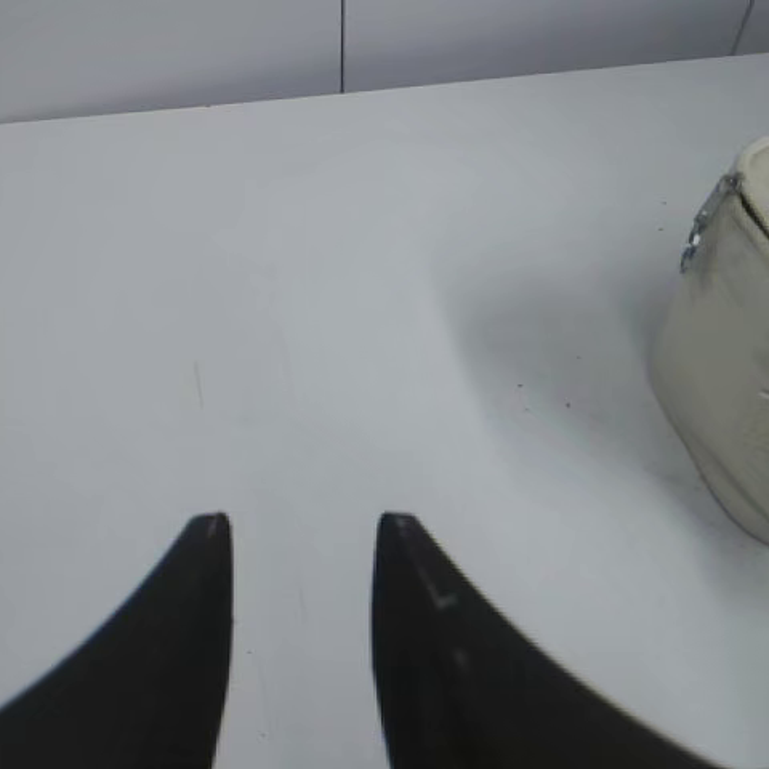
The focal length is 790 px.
Along the viewing direction, how far away is the bag located at (x=739, y=354)? (in millimetres)

356

Is the bag located at (x=739, y=354) on the gripper's right or left side?

right

